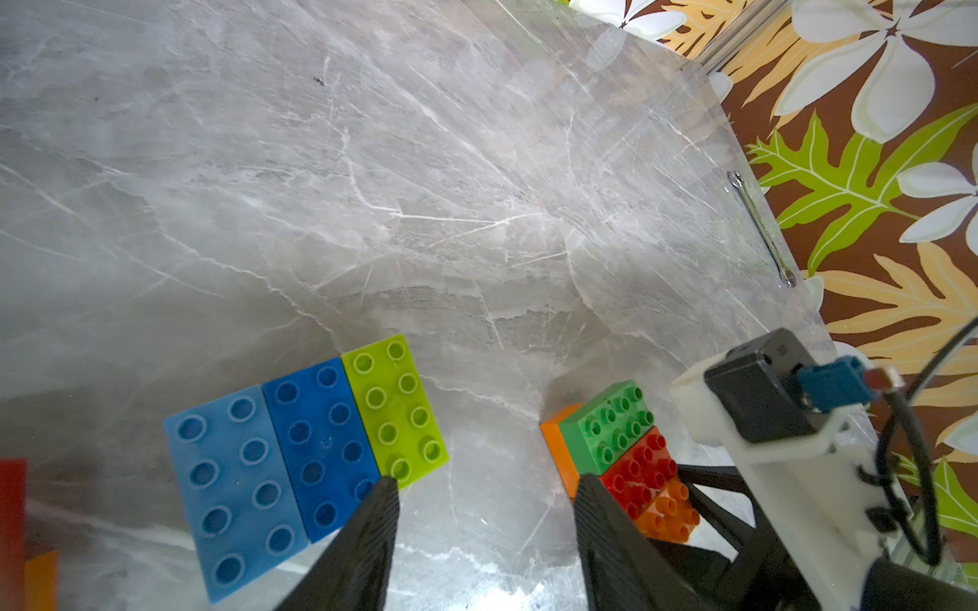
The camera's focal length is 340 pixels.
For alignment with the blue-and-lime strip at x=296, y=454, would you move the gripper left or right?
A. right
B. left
B
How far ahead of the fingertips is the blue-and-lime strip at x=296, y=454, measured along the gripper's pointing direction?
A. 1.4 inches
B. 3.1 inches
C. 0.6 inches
A
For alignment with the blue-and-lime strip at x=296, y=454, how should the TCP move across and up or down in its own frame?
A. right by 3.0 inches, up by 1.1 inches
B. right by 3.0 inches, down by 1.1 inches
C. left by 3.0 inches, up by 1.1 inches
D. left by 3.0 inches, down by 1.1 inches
D
